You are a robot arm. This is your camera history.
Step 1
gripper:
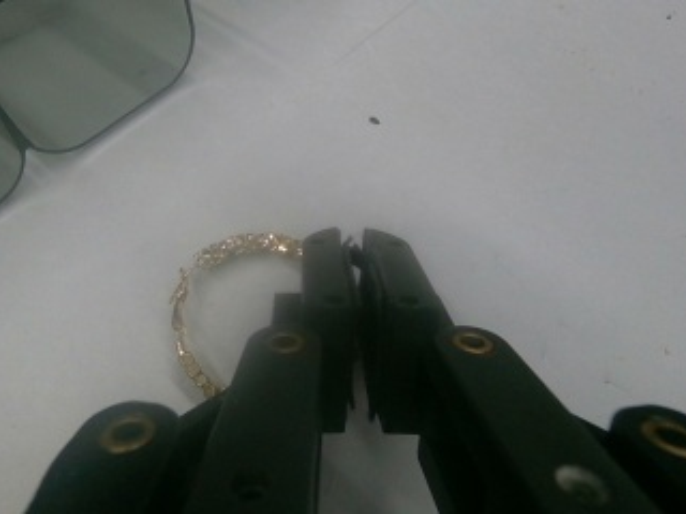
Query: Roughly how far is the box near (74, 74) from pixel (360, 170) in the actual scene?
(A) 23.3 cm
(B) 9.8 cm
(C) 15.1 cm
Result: (B)
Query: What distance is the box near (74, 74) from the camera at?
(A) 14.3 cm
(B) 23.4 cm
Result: (A)
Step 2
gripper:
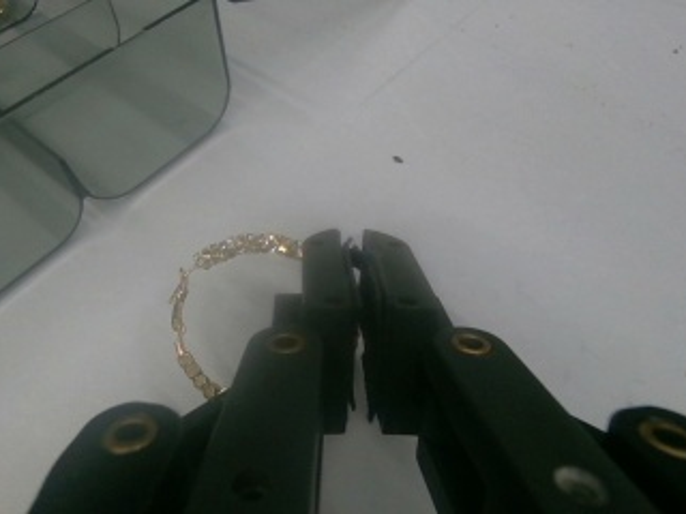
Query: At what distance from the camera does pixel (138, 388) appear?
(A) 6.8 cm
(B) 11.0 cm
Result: (B)
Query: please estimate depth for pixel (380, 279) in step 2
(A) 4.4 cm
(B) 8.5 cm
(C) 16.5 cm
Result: (B)
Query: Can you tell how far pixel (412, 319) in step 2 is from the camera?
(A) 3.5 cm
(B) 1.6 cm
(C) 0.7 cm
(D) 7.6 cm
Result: (D)
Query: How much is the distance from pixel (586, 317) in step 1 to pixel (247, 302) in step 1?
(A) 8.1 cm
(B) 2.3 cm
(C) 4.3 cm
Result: (A)
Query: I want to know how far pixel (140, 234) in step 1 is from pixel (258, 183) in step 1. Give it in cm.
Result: 3.4 cm
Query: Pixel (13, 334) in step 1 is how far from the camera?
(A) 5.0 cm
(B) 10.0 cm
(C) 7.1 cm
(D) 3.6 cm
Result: (B)
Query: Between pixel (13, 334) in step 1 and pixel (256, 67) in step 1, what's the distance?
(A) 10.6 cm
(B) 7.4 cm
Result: (A)
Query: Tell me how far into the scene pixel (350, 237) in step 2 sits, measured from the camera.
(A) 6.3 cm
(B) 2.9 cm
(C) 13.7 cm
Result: (C)
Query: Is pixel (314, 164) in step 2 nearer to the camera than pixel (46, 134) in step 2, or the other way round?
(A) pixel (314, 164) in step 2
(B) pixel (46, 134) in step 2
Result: (B)
